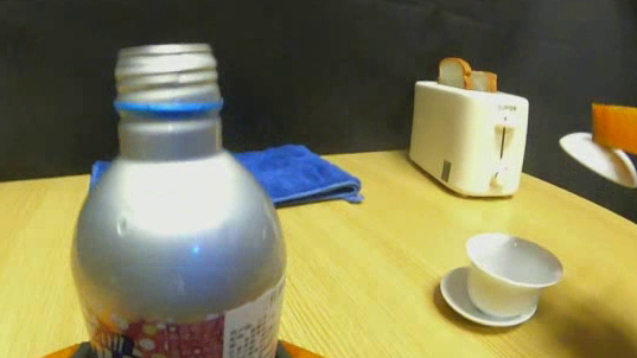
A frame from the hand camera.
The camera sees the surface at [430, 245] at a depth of 46.6 centimeters.
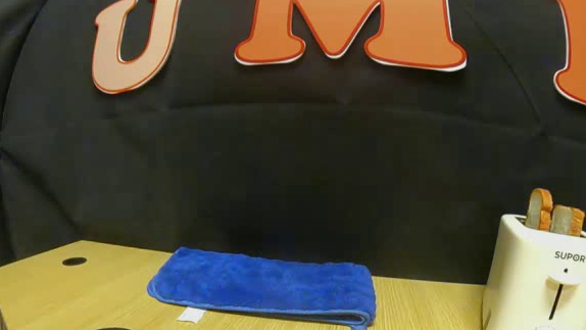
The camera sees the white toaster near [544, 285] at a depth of 23.1 centimeters.
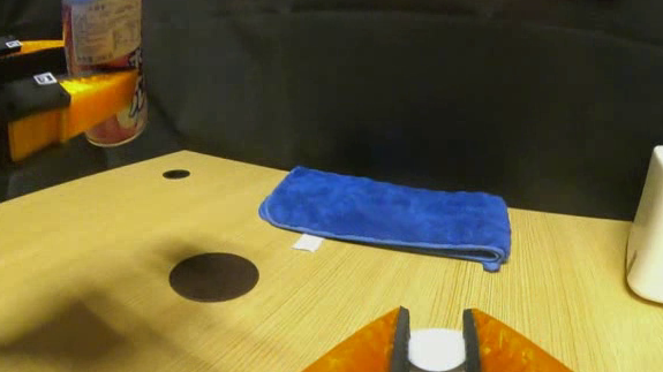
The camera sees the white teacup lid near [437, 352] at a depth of 12.2 centimeters.
